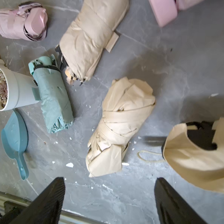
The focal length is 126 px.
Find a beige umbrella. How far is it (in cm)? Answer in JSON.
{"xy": [120, 126], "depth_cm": 19.1}
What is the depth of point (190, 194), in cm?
20.9
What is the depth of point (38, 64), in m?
0.274
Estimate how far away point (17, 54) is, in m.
0.385
